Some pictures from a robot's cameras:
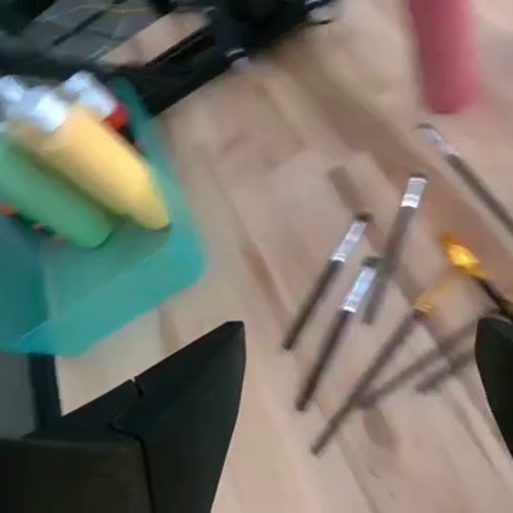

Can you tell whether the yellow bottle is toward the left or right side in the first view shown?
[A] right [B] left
B
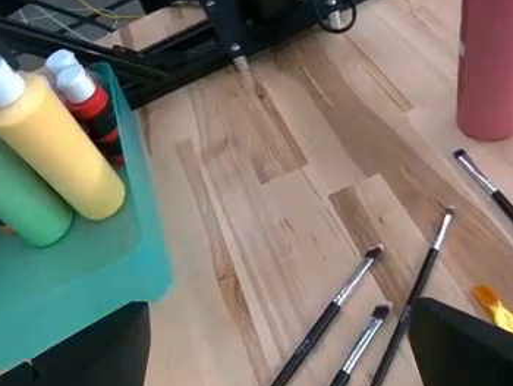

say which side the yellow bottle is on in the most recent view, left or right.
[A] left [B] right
A
